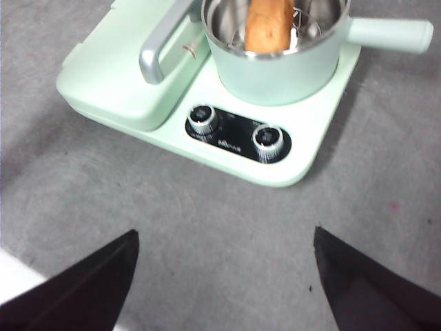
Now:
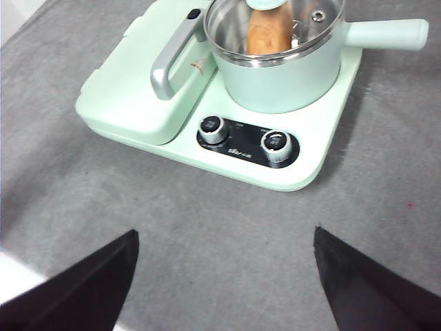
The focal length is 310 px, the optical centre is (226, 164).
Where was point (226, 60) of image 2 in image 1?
[221, 47]
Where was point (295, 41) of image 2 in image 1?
[293, 29]
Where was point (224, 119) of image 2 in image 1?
[215, 109]
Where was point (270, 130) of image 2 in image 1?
[262, 125]
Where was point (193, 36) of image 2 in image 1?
[187, 16]
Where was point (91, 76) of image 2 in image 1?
[74, 51]
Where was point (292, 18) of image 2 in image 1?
[293, 6]
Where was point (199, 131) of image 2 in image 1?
[188, 120]
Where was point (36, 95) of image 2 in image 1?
[12, 64]
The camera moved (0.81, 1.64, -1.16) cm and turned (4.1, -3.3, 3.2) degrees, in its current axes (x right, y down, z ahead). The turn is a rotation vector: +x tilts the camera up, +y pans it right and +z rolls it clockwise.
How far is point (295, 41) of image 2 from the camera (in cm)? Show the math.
In image 1: (293, 29)
Lens distortion: small
Corrected for the turn = (293, 29) rotated by (-4.1, 3.3, -3.2) degrees = (303, 49)
Parallax in x = 303 - 295 = 8 px, too small to triangulate
Estimated depth ≈ 36.6 cm
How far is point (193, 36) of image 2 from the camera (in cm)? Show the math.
In image 1: (187, 16)
Lens distortion: small
Corrected for the turn = (187, 16) rotated by (-4.1, 3.3, -3.2) degrees = (199, 45)
Parallax in y = 45 - 36 = 9 px, too small to triangulate
Estimated depth ≈ 42.0 cm
